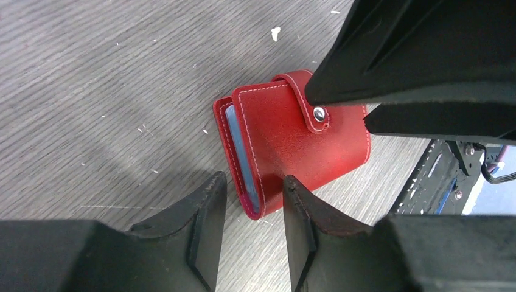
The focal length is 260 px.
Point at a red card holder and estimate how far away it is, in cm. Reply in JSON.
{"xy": [306, 141], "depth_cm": 15.9}
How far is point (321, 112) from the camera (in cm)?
16.1
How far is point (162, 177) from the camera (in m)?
0.137
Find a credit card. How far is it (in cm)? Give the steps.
Position in the image: (230, 111)
Edge pixels: (229, 106), (257, 211)
Span in pixels = √((257 - 229)² + (211 - 106)²) = 109 px
Real span ≈ 6.1 cm
Distance = focal length × real span / span in pixels = 260 × 6.1 / 109 = 14.6 cm
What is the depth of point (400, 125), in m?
0.146
